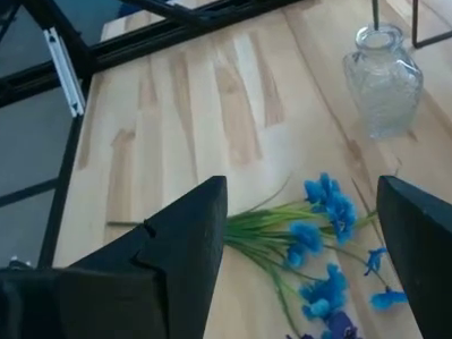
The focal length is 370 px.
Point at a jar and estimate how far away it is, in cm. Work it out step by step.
Pixel: (384, 76)
Endpoints: (351, 94), (416, 65)
Apparent size = sqrt((416 - 351)^2 + (94 - 65)^2) = 71 px
Physical size: about 6.9 cm
Depth = focal length * physical size / apparent size = 370 * 6.9 / 71 = 36.0 cm
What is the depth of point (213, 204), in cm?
8.7
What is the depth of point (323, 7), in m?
0.64
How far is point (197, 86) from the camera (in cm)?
58.3
